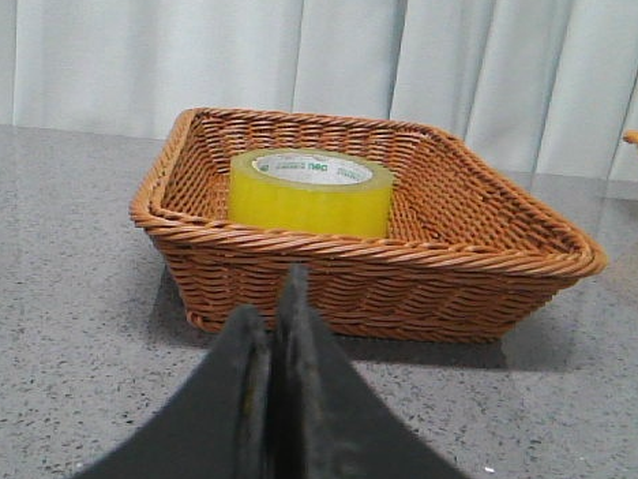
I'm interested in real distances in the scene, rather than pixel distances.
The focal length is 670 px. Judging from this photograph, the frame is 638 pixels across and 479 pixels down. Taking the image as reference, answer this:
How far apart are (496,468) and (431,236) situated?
0.250 meters

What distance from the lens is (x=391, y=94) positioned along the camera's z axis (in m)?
0.784

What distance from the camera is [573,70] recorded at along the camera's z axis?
797 millimetres

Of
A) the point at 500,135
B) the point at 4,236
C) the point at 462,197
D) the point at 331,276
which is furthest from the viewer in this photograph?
the point at 500,135

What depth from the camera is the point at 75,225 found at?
47.7cm

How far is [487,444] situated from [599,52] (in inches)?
24.91

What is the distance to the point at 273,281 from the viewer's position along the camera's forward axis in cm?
32.7

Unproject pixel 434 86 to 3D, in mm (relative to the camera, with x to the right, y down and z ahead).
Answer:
(134, -178, 779)

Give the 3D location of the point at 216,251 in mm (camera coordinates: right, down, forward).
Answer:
(-48, 6, 312)

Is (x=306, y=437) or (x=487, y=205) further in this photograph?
(x=487, y=205)

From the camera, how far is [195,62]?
0.744 meters

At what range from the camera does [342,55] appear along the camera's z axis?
0.756m

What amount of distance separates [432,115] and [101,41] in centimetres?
38.9

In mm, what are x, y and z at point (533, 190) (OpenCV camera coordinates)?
(235, -54, 749)

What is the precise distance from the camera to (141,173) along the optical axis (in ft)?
2.041

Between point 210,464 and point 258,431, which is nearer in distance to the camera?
point 210,464

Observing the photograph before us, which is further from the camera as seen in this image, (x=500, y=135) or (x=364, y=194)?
(x=500, y=135)

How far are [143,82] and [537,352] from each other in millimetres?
542

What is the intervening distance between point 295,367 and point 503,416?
24.6cm

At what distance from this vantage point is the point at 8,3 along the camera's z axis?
0.697 metres

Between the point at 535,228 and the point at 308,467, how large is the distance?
357 millimetres

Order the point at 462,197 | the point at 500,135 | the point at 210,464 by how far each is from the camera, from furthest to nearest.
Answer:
1. the point at 500,135
2. the point at 462,197
3. the point at 210,464

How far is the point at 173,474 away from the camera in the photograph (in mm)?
67
